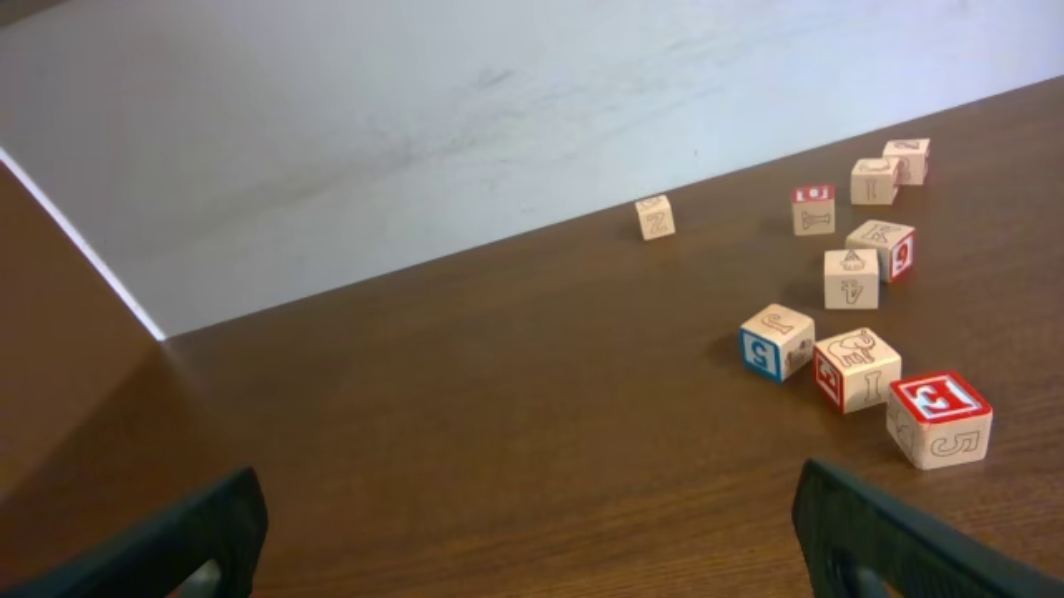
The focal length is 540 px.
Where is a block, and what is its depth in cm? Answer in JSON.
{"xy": [940, 416], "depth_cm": 23.6}
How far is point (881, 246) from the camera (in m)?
0.351
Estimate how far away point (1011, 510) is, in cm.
22.2
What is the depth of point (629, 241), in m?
0.526
